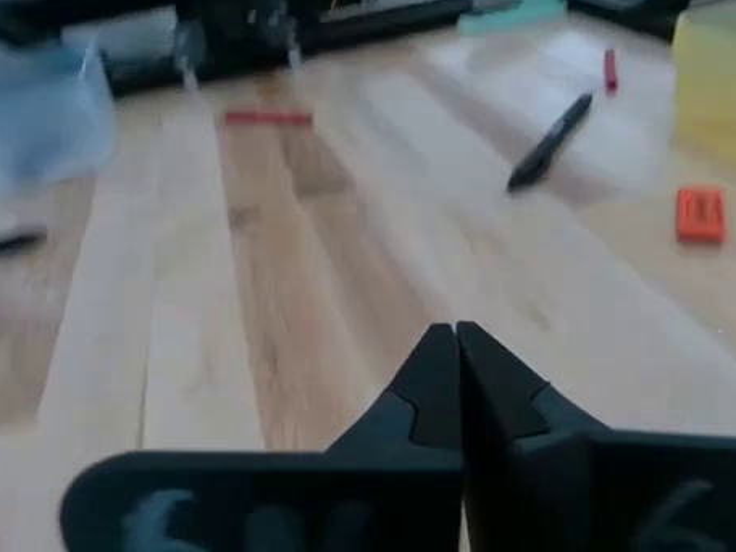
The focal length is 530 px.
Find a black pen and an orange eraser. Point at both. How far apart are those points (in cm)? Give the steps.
Black pen: at (531, 167), depth: about 31.5 cm
Orange eraser: at (699, 199), depth: about 27.2 cm
Gap in the image plane: about 8.1 cm
Depth gap = 31.5 - 27.2 = 4.3 cm
Distance = sqrt(gap in the image plane^2 + depth gap^2) = sqrt(8.1^2 + 4.3^2) = 9.2 cm
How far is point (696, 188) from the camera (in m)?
0.288
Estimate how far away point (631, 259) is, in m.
0.249
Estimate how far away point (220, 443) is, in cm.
19.5
